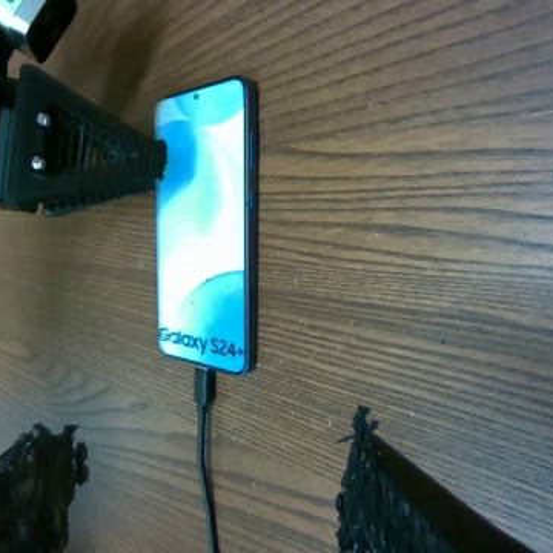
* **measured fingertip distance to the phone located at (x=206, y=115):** 21.7 cm
